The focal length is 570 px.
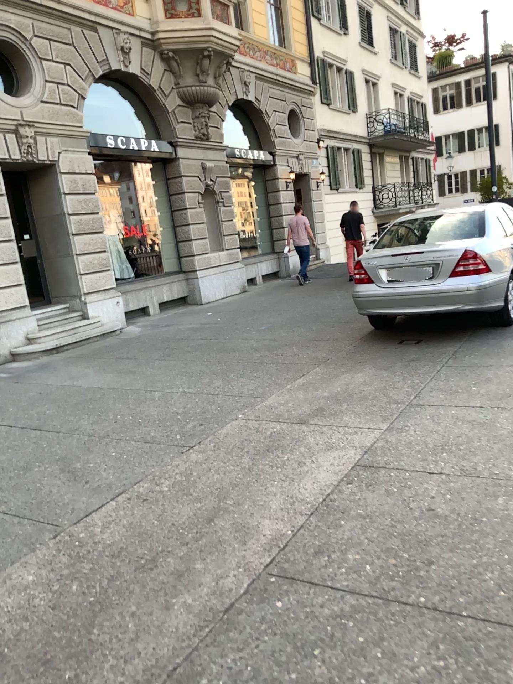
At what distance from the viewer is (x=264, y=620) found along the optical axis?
85.4 inches

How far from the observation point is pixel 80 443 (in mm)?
4398

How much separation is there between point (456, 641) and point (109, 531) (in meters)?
1.82

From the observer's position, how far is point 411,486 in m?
3.02

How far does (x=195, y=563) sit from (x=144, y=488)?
0.97m

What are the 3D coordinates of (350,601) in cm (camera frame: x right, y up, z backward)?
(36, -101, -220)

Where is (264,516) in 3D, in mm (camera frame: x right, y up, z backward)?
(37, -917, -2963)

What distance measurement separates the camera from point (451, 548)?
8.00 feet

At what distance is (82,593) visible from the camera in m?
2.52

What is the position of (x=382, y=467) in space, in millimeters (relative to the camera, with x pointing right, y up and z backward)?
(726, -744, -3311)

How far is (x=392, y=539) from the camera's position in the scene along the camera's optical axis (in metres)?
2.57

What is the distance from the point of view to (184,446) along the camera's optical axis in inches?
162

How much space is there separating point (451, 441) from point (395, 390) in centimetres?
121

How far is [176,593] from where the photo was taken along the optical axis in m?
2.42

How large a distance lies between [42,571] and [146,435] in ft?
5.69

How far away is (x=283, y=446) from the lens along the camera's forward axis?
3900 millimetres
